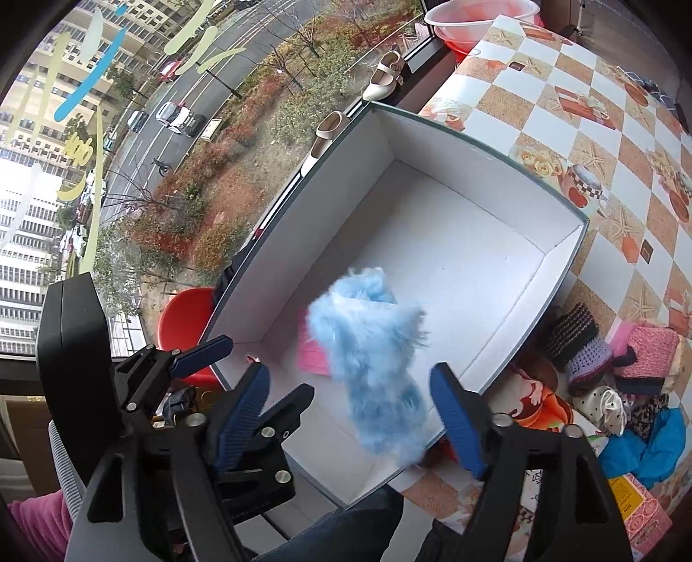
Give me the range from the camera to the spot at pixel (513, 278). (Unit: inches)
around 8.7 in

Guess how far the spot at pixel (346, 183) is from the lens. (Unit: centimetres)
around 24.6 cm

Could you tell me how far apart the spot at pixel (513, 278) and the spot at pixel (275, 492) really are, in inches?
around 10.0 in

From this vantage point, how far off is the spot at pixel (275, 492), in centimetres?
around 9.0 cm

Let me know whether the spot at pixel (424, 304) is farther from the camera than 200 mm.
yes

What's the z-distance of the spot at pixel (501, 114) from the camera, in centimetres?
around 23.3 cm

